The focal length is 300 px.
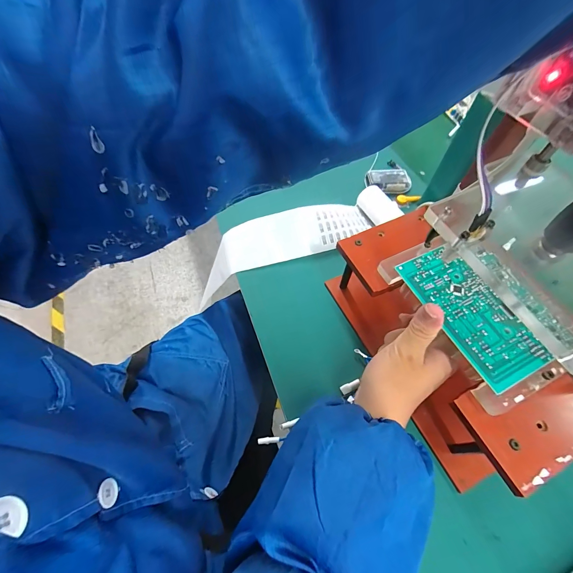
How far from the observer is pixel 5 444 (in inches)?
6.26

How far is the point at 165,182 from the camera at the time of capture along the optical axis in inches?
5.76

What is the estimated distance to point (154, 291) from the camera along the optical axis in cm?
126.6

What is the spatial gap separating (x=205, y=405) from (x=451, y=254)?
0.40m

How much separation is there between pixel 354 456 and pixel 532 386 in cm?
14.6

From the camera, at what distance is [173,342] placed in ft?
1.78

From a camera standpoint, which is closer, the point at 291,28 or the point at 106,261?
the point at 291,28

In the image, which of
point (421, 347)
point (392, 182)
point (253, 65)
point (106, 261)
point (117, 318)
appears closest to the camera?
point (253, 65)

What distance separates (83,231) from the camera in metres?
0.16

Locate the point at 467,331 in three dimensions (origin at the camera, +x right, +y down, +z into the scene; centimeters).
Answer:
(15.1, 3.8, 25.0)

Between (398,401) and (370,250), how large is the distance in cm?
14.9

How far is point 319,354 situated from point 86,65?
0.34m

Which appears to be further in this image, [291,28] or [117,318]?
[117,318]

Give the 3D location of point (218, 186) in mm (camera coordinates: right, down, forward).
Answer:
(-32, -48, 144)

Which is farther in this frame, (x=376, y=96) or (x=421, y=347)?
(x=421, y=347)

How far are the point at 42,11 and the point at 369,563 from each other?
1.115 ft

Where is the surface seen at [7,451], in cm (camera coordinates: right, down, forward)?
(-14.7, 8.7, 15.8)

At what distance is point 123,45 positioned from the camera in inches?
4.28

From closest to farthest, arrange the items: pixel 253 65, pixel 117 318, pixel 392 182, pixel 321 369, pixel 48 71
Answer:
pixel 253 65
pixel 48 71
pixel 321 369
pixel 392 182
pixel 117 318

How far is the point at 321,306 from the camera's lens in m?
0.40

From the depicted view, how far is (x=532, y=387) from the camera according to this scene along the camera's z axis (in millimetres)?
227

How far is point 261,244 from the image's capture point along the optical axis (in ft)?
1.48

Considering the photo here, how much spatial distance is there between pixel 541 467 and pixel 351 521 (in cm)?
14.5
